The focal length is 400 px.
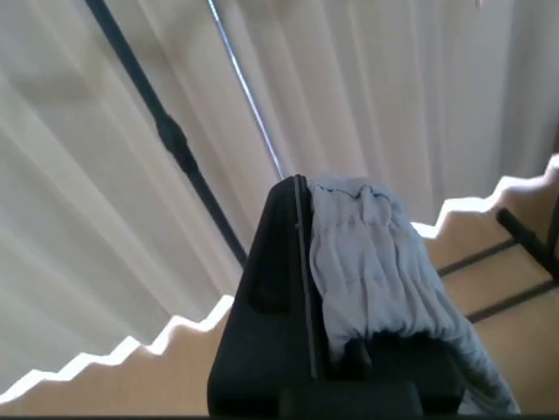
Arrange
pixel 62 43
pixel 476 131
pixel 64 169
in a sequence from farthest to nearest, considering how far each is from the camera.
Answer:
pixel 476 131 > pixel 64 169 > pixel 62 43

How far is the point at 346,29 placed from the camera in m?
0.81

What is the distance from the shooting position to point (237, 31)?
0.75 m

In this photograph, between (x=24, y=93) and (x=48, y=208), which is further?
(x=48, y=208)

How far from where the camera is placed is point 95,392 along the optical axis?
1228mm

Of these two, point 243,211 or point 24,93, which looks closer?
point 24,93

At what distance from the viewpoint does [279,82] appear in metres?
0.84

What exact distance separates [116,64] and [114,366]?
0.96 metres

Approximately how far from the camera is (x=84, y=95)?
760 mm

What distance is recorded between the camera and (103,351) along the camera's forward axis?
4.280 ft

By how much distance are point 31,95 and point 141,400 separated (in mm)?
884

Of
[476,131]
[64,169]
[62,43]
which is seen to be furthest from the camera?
[476,131]

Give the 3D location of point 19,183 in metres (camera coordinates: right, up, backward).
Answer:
(-0.554, 0.057, -0.851)

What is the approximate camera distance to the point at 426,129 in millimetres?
1023

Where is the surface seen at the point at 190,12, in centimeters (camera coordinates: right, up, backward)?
(-15.8, 35.1, -71.1)

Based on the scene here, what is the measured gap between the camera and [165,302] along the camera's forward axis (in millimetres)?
1223

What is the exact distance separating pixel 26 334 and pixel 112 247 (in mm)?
427

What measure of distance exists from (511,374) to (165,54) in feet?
3.42

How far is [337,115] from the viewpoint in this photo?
36.76 inches

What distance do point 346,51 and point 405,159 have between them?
369mm

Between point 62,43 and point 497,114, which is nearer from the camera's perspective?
point 62,43

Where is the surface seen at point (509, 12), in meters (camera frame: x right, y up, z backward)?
(0.501, 0.430, -0.865)

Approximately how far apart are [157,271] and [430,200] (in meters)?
0.82
